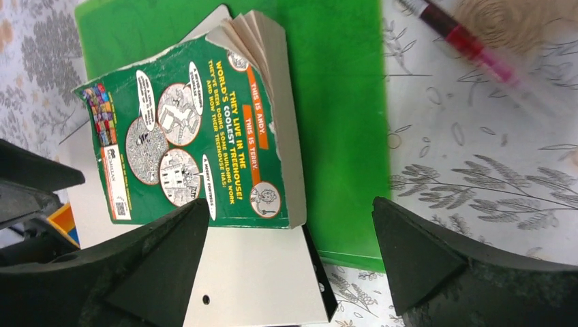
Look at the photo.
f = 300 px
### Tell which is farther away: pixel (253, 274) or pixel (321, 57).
pixel (253, 274)

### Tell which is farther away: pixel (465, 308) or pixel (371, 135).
pixel (371, 135)

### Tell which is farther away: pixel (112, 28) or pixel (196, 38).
pixel (112, 28)

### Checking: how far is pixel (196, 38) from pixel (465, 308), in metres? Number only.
0.199

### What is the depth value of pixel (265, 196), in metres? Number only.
0.186

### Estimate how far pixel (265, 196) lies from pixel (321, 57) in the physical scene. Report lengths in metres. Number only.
0.096

